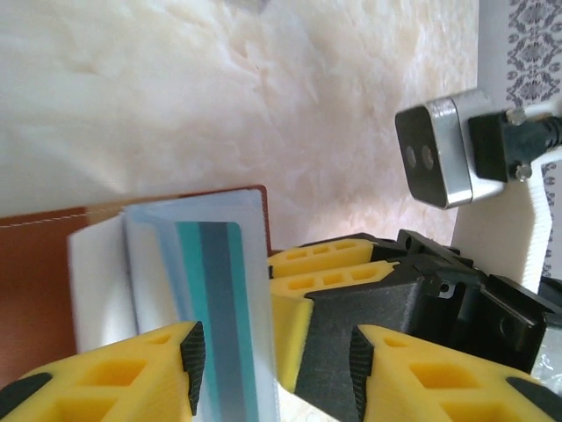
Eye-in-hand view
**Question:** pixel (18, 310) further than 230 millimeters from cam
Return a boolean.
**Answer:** false

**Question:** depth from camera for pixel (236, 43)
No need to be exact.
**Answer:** 187 millimeters

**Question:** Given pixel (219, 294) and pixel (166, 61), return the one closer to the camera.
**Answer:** pixel (219, 294)

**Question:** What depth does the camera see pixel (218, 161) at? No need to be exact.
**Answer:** 182 millimeters

